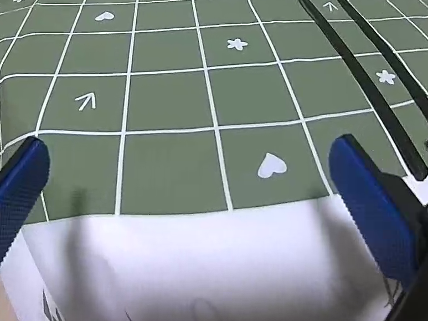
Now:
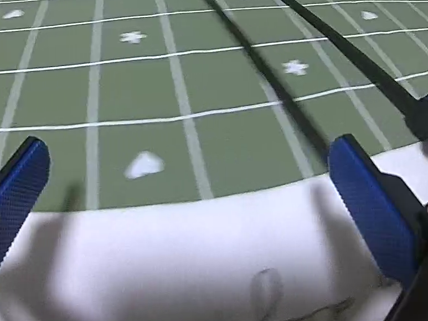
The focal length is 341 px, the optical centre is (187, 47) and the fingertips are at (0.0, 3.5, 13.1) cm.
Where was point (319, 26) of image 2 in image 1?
[376, 40]
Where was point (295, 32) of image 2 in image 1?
[370, 45]
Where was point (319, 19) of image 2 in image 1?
[375, 34]
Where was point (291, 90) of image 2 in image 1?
[384, 98]
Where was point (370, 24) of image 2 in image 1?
out of view
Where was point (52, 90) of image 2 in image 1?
[158, 95]
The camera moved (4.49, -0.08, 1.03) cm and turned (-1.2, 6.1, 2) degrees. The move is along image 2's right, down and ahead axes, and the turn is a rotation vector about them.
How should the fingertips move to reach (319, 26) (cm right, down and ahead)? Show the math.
Same point in image 1: (376, 40)
Lens distortion: too large to triangulate
Depth ~ 24.4 cm
Right of the camera ~ 10.0 cm
Down from the camera ~ -1.6 cm
Offset = (right, down, depth) - fingertips = (10.0, -1.6, 24.4) - (0.0, 3.5, 13.1) = (10.0, -5.1, 11.3) cm
Would closing now pinch that exact spot? no
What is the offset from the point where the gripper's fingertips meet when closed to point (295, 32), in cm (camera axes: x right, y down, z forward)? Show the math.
Same point in image 1: (370, 45)
Lens distortion: too large to triangulate
Depth ~ 23.6 cm
Right of the camera ~ 7.8 cm
Down from the camera ~ -1.1 cm
Offset = (right, down, depth) - fingertips = (7.8, -1.1, 23.6) - (0.0, 3.5, 13.1) = (7.8, -4.6, 10.5) cm
Would closing now pinch that exact spot? no
